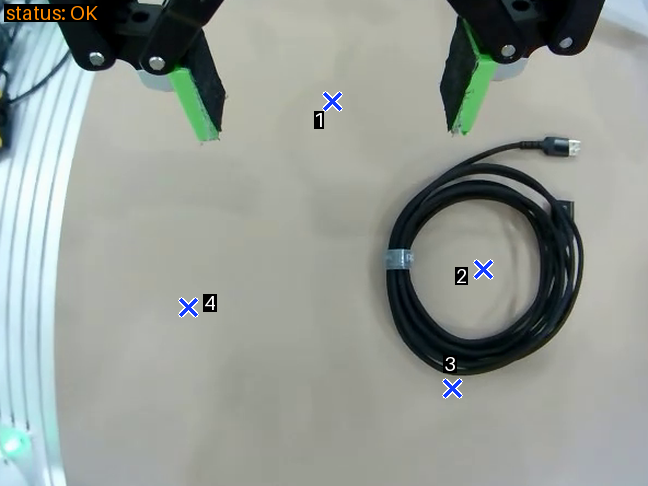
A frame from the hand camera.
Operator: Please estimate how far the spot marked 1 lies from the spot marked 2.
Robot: 15.6 cm
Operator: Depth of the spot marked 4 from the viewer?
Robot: 25.1 cm
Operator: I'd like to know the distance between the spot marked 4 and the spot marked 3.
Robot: 18.5 cm
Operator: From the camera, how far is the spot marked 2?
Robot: 25.5 cm
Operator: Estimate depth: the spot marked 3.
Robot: 24.8 cm
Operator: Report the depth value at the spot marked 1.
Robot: 26.5 cm
